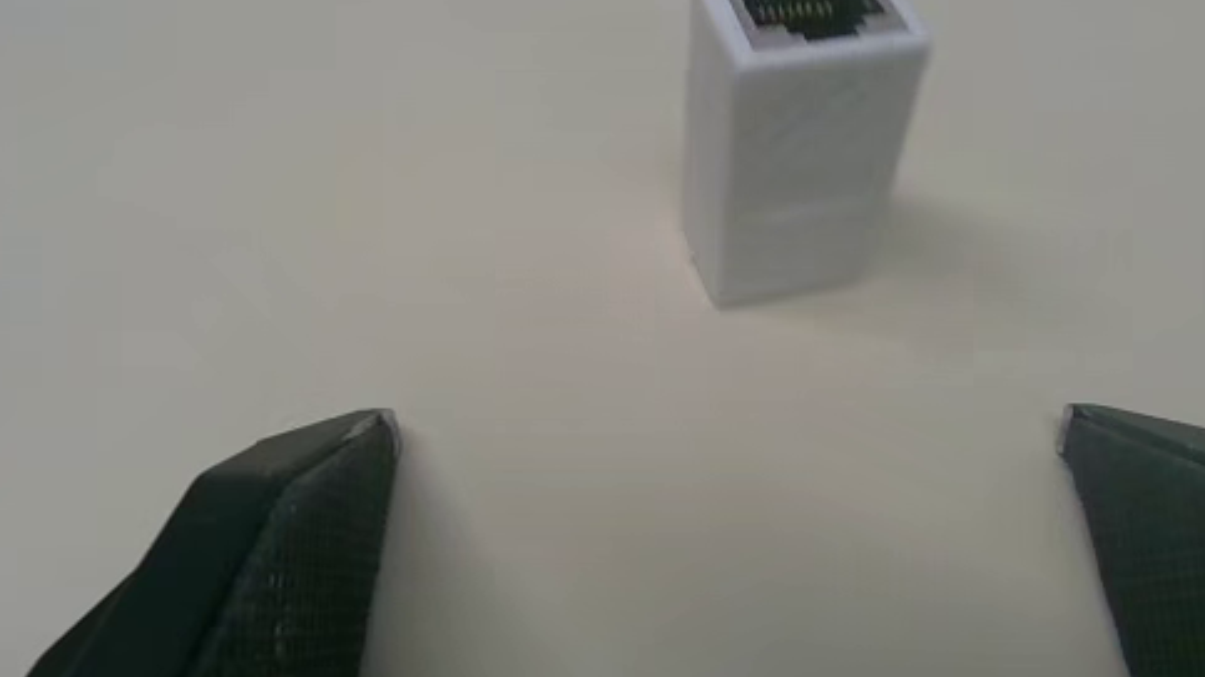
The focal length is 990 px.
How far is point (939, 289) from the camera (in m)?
0.115
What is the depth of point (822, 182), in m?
0.102
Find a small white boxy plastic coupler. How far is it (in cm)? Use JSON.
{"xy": [805, 125], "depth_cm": 9.6}
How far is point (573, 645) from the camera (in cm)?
9.2
